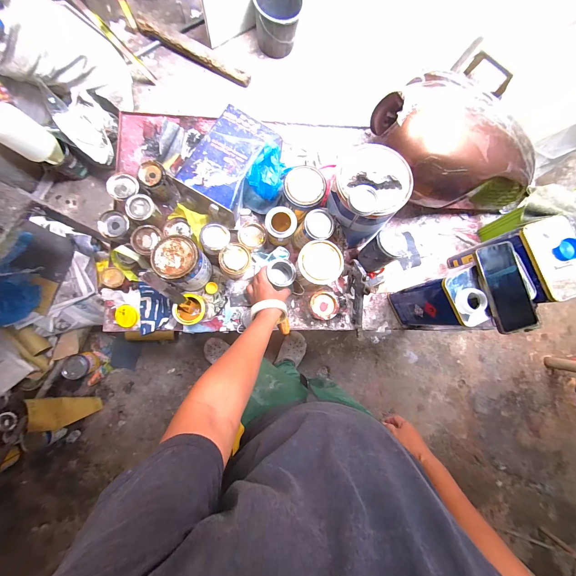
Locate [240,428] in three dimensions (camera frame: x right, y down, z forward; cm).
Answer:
(-10.0, 29.9, 55.0)

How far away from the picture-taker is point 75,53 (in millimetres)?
1193

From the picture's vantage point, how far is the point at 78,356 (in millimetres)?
1221

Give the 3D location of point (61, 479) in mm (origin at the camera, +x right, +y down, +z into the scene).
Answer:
(-1081, 916, 1234)

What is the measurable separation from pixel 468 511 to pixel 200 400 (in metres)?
0.459

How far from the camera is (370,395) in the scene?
140.3 centimetres

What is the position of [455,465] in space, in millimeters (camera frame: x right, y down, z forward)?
(924, 977, 1424)

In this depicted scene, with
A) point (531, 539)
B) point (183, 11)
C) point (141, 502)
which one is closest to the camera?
point (141, 502)

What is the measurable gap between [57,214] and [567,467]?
2689 millimetres

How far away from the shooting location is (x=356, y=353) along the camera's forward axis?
141.6 centimetres

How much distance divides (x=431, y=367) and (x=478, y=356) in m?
0.295

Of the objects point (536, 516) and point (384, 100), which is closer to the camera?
point (384, 100)

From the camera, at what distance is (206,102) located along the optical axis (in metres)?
1.541

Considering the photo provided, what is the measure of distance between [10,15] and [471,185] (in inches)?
66.89

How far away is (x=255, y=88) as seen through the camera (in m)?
1.564

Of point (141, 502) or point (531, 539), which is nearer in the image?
point (141, 502)

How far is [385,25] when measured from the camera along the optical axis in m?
1.444

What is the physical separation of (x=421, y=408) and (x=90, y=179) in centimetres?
224.3

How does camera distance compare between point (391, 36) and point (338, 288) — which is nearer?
point (338, 288)

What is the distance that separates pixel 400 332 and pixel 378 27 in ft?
5.657

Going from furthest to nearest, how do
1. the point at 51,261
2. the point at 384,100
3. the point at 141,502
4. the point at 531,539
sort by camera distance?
1. the point at 531,539
2. the point at 51,261
3. the point at 384,100
4. the point at 141,502

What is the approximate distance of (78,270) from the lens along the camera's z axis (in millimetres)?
1083

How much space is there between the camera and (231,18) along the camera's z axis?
4.855 ft
